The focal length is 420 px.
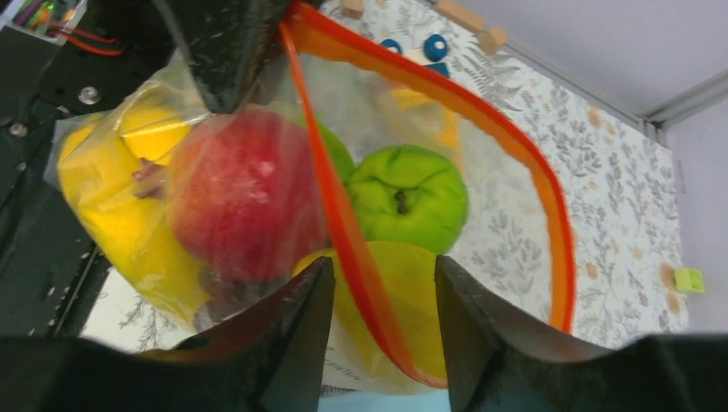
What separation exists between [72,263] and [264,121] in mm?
261

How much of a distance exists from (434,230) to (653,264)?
0.547 meters

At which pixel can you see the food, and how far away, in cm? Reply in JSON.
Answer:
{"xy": [240, 195], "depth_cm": 14.0}

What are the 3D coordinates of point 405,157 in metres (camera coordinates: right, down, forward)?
(0.021, -0.024, 0.211)

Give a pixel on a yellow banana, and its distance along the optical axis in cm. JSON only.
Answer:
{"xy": [114, 224], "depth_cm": 14.5}

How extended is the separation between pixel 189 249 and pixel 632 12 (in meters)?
0.691

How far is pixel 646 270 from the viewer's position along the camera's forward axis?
1.879 ft

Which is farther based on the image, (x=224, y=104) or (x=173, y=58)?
(x=173, y=58)

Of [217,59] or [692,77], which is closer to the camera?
[217,59]

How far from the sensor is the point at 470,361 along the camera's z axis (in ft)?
0.252

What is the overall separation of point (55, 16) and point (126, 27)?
0.069 metres

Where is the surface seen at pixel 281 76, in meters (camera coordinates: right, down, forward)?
(-0.025, -0.040, 0.132)

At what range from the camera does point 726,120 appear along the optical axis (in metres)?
0.640

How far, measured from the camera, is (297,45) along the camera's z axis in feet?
0.396

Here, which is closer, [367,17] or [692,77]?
[367,17]

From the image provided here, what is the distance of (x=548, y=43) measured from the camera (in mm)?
664

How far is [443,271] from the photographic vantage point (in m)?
0.124

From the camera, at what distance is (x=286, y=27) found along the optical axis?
11.7cm

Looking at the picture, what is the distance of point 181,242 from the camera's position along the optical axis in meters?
0.146
